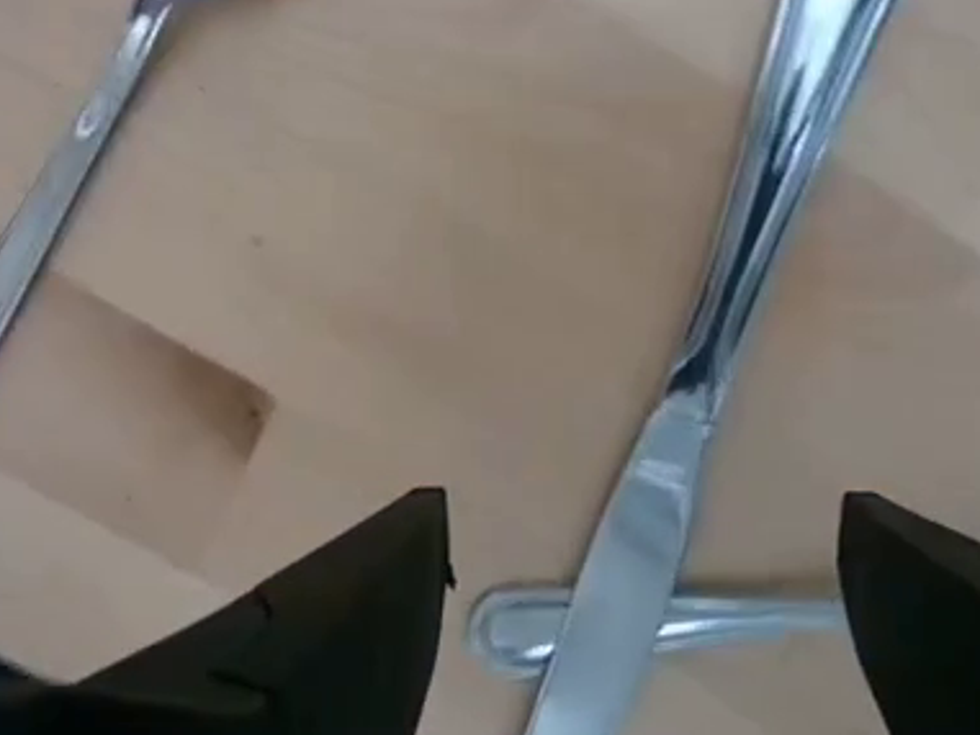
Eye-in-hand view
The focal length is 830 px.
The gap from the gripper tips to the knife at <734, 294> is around 2.2 in.
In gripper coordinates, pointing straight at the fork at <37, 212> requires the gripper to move up.
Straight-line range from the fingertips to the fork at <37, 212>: 4.9 in.
